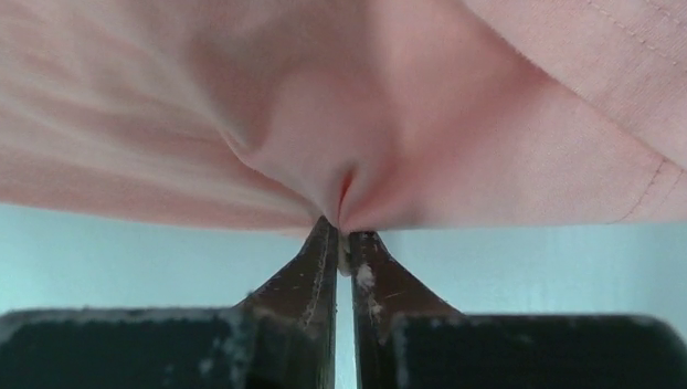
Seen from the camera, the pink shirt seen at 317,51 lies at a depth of 5.1 in.
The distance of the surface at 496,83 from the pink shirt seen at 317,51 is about 2.0 in.
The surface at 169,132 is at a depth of 5.6 in.
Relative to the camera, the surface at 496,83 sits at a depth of 5.1 in.
